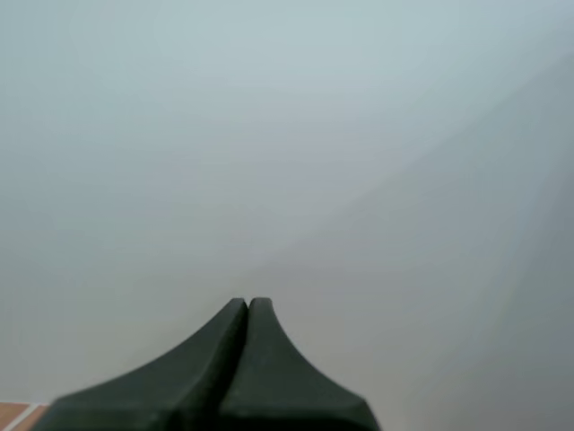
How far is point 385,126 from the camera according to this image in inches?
18.65

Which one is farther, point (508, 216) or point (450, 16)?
point (508, 216)

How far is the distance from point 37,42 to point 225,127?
0.955 feet

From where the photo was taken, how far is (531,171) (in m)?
0.47

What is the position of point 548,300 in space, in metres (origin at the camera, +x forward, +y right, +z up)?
(0.498, 0.372, -0.118)

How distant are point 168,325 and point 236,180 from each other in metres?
0.26

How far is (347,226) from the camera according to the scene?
1.642 ft

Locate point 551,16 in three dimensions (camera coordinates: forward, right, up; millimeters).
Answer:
(442, 332, 257)

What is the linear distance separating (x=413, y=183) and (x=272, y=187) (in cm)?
19.7

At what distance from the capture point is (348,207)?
0.50m

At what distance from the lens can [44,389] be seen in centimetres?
58.3

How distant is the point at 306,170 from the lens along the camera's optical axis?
1.610 ft

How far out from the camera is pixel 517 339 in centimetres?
51.1

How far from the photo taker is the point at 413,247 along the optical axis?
499 millimetres

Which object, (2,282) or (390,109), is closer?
(390,109)

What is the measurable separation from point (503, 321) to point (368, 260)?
22.0 centimetres

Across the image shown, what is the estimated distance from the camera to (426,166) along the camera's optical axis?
1.572 ft

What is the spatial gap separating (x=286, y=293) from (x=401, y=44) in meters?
0.38

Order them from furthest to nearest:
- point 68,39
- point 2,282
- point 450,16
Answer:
point 2,282, point 68,39, point 450,16

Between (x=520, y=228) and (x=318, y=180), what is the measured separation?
290 mm

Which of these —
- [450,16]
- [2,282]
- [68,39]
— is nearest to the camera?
[450,16]

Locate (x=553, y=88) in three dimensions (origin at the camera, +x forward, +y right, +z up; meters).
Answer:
(0.454, 0.347, 0.171)

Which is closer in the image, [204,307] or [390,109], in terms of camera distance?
[390,109]
